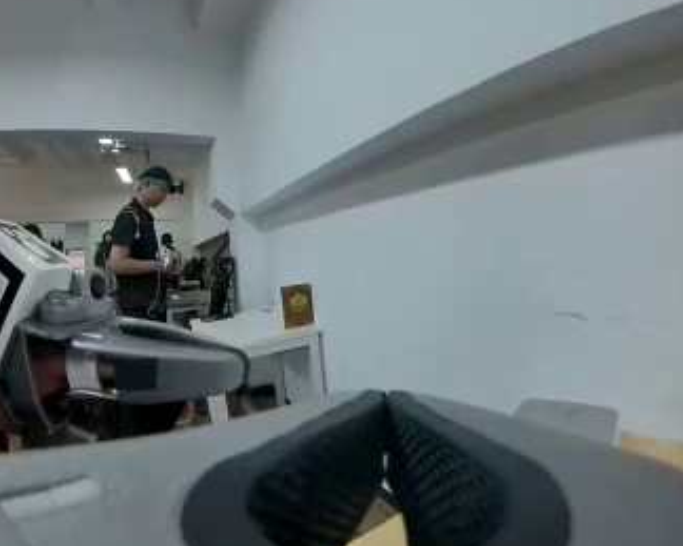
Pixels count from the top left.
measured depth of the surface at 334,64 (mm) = 1103
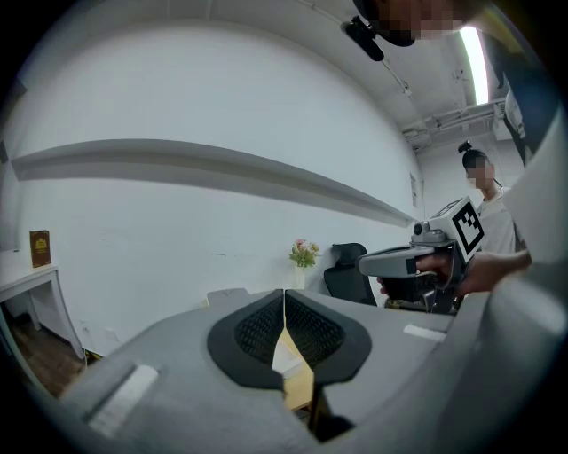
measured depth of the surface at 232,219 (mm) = 726
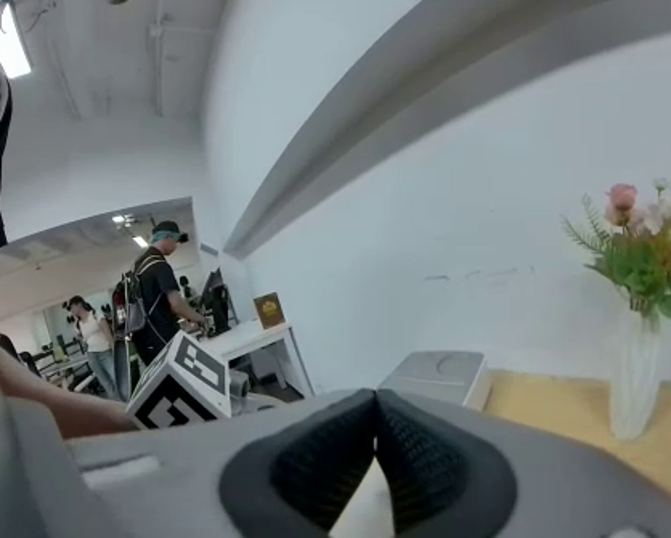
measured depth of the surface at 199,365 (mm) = 203
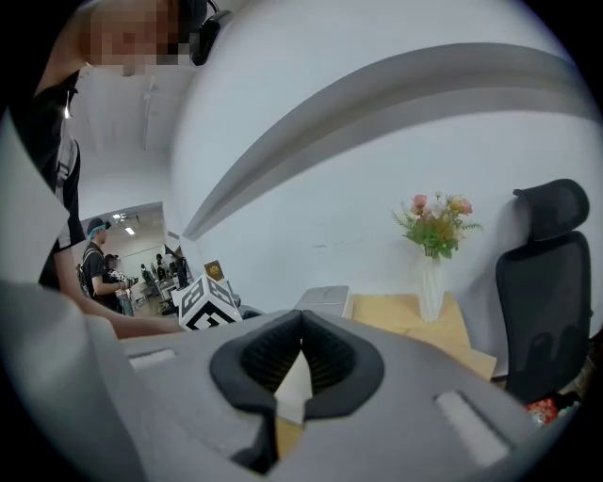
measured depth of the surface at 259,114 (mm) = 472
